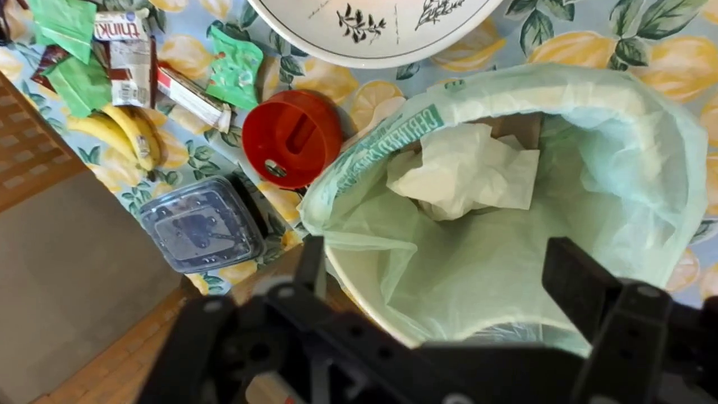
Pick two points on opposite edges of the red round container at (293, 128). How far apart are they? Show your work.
Real span: about 13.6 cm
Edge pixels: (257, 170), (326, 101)
Span in the image = sqrt((326 - 257)^2 + (170 - 101)^2) = 98 px
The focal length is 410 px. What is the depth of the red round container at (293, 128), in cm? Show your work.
Distance = focal length * real span / span in the image = 410 * 13.6 / 98 = 56.9 cm
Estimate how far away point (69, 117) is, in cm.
70.6
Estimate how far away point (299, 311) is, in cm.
10.7
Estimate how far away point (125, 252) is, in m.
1.64
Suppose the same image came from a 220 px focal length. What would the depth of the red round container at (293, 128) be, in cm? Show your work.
Distance = focal length * real span / span in the image = 220 * 13.6 / 98 = 30.5 cm
